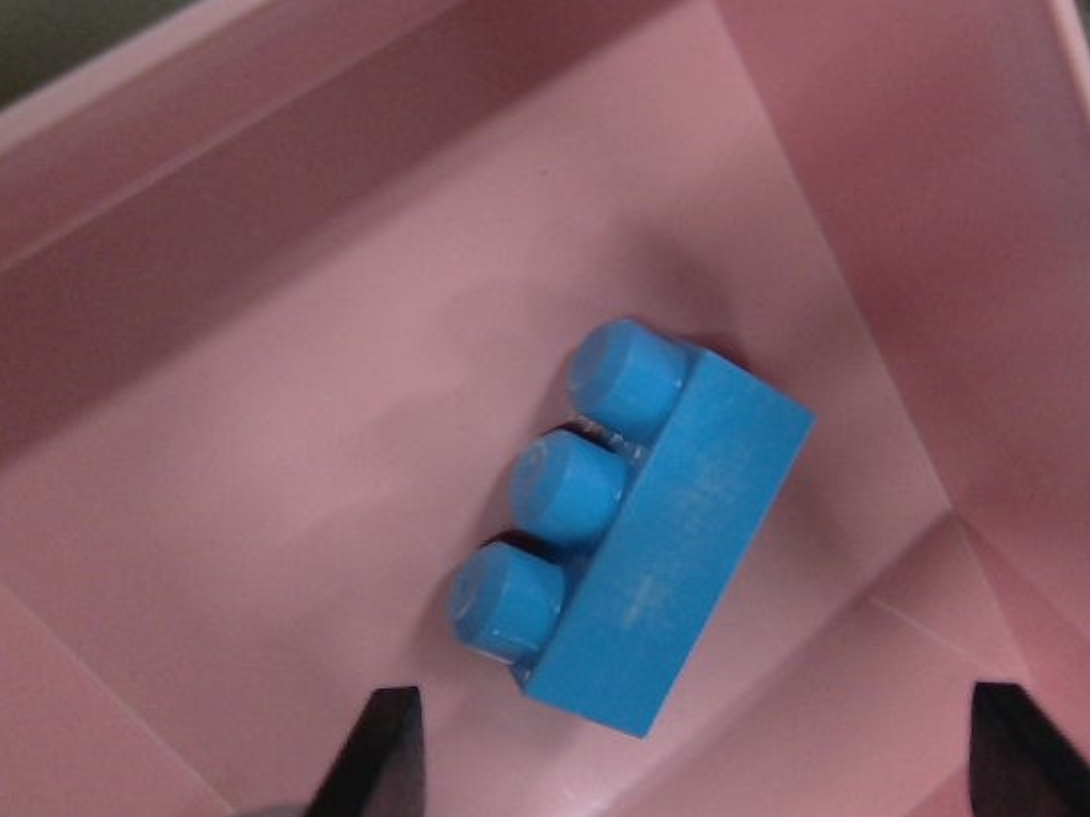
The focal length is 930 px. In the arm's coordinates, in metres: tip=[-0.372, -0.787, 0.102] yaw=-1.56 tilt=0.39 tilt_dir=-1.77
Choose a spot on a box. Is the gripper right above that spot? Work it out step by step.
Box: pixel (310, 237)
Spot straight below the gripper: (568, 546)
Gap right in the picture ≈ -0.052 m
Gap up in the picture ≈ 0.077 m
Picture right, in the arm's axes = (cos(yaw), sin(yaw)) = (cos(-1.56), sin(-1.56)) = (0.011, -1.000)
Picture up, in the arm's axes = (-sin(yaw), cos(yaw)) = (1.000, 0.011)
Move = gap right · picture right + gap up · picture up = -0.052 · (0.011, -1.000) + 0.077 · (1.000, 0.011) = (0.076, 0.053) m
Target = tip + move = (-0.372, -0.787) + (0.076, 0.053) = (-0.296, -0.734) m
Distance to move = √(0.076² + 0.053²) = 0.093 m
Lined up (within 0.02 m)? 0.093 ≥ 0.02, so no
